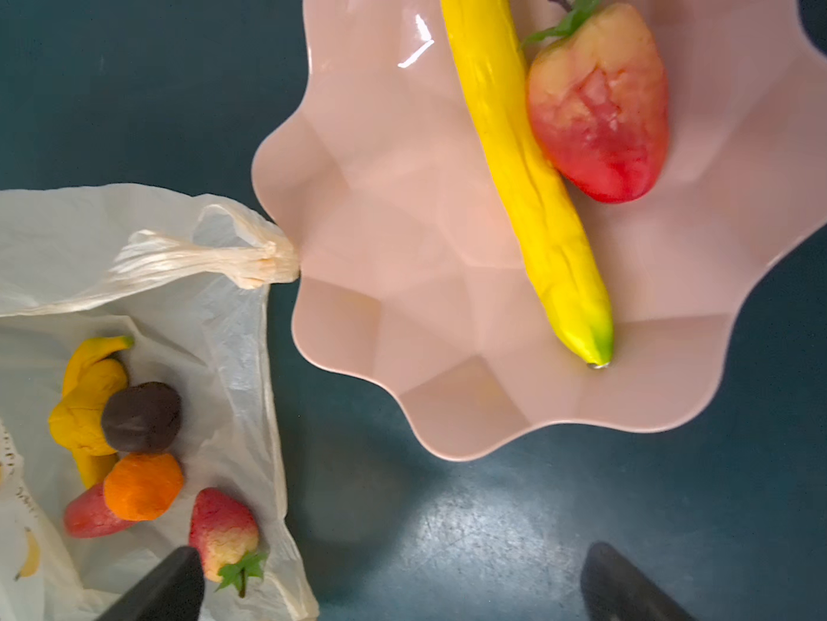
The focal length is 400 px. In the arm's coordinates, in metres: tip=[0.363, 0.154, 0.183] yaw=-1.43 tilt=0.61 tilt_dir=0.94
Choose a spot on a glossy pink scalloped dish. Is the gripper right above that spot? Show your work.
Glossy pink scalloped dish: pixel (450, 342)
Spot straight below the gripper: (483, 441)
Gap right in the picture ≈ -0.026 m
Gap up in the picture ≈ 0.042 m
Picture right, in the arm's axes = (cos(yaw), sin(yaw)) = (cos(-1.43), sin(-1.43)) = (0.140, -0.990)
Picture up, in the arm's axes = (-sin(yaw), cos(yaw)) = (0.990, 0.140)
Move = gap right · picture right + gap up · picture up = -0.026 · (0.140, -0.990) + 0.042 · (0.990, 0.140) = (0.038, 0.032) m
Goal = tip + move = (0.363, 0.154) + (0.038, 0.032) = (0.401, 0.186) m
Distance to move = √(0.038² + 0.032²) = 0.050 m
Lined up (within 0.02 m)? 0.050 ≥ 0.02, so no
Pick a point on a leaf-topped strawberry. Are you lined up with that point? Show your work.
Leaf-topped strawberry: pixel (223, 529)
Spot straight below the gripper: (483, 441)
Gap right in the picture ≈ -0.210 m
Gap up in the picture ≈ -0.101 m
Picture right, in the arm's axes = (cos(yaw), sin(yaw)) = (cos(-1.43), sin(-1.43)) = (0.140, -0.990)
Picture up, in the arm's axes = (-sin(yaw), cos(yaw)) = (0.990, 0.140)
Move = gap right · picture right + gap up · picture up = -0.210 · (0.140, -0.990) + (-0.101) · (0.990, 0.140) = (-0.129, 0.194) m
Goal = tip + move = (0.363, 0.154) + (-0.129, 0.194) = (0.234, 0.348) m
Distance to move = √((-0.129)² + 0.194²) = 0.233 m
Lined up (within 0.02 m)? 0.233 ≥ 0.02, so no
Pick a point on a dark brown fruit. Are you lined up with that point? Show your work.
Dark brown fruit: pixel (141, 416)
Spot straight below the gripper: (483, 441)
Gap right in the picture ≈ -0.288 m
Gap up in the picture ≈ -0.021 m, ignoring height (the point only appears above the landing spot because of the viewpoint)
Picture right, in the arm's axes = (cos(yaw), sin(yaw)) = (cos(-1.43), sin(-1.43)) = (0.140, -0.990)
Picture up, in the arm's axes = (-sin(yaw), cos(yaw)) = (0.990, 0.140)
Move = gap right · picture right + gap up · picture up = -0.288 · (0.140, -0.990) + (-0.021) · (0.990, 0.140) = (-0.061, 0.282) m
Goal = tip + move = (0.363, 0.154) + (-0.061, 0.282) = (0.302, 0.436) m
Distance to move = √((-0.061)² + 0.282²) = 0.289 m
Lined up (within 0.02 m)? 0.289 ≥ 0.02, so no
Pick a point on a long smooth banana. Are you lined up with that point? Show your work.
Long smooth banana: pixel (529, 183)
Spot straight below the gripper: (483, 441)
Gap right in the picture ≈ 0.016 m
Gap up in the picture ≈ 0.119 m
Picture right, in the arm's axes = (cos(yaw), sin(yaw)) = (cos(-1.43), sin(-1.43)) = (0.140, -0.990)
Picture up, in the arm's axes = (-sin(yaw), cos(yaw)) = (0.990, 0.140)
Move = gap right · picture right + gap up · picture up = 0.016 · (0.140, -0.990) + 0.119 · (0.990, 0.140) = (0.120, 0.001) m
Goal = tip + move = (0.363, 0.154) + (0.120, 0.001) = (0.483, 0.155) m
Distance to move = √(0.120² + 0.001²) = 0.120 m
Lined up (within 0.02 m)? 0.120 ≥ 0.02, so no
